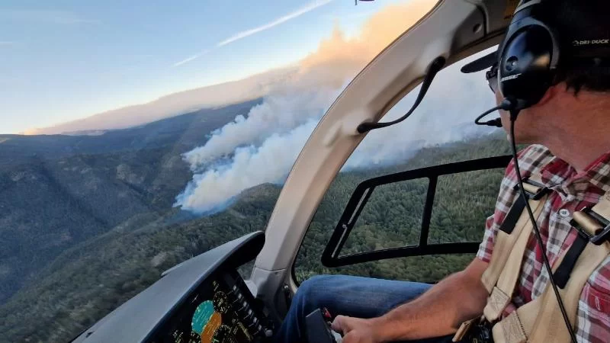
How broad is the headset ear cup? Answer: 6.7 cm
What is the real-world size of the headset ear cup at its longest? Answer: 9.5 cm
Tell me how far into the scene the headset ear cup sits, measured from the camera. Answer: 61.7 cm
